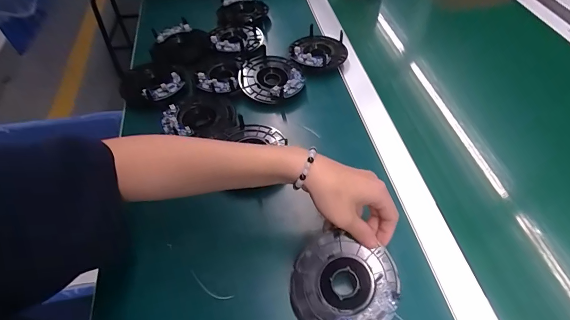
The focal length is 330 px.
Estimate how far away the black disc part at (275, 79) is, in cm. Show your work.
Edges: (237, 79), (305, 79)
Physical size ≈ 10.8 cm
Size in pixels = 305 - 237 = 68 px
Depth = focal length * physical size / size in pixels = 330 * 10.8 / 68 = 52.4 cm
